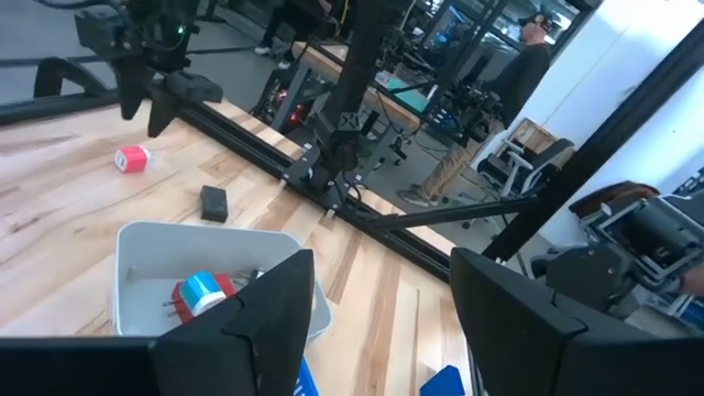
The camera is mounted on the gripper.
[INFO] tool-frame move to the blue-and-white roll at (201, 292): left: 15.8 cm; down: 14.4 cm; forward: 19.6 cm
